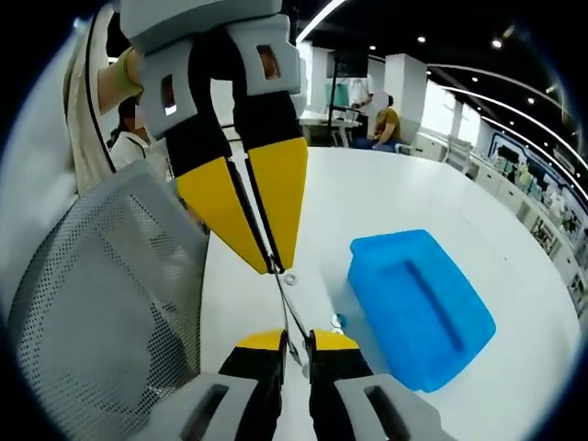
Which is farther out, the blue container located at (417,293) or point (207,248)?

point (207,248)

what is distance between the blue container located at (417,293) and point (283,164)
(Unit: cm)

about 22.7 cm

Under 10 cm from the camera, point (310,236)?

no

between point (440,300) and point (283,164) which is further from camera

point (440,300)

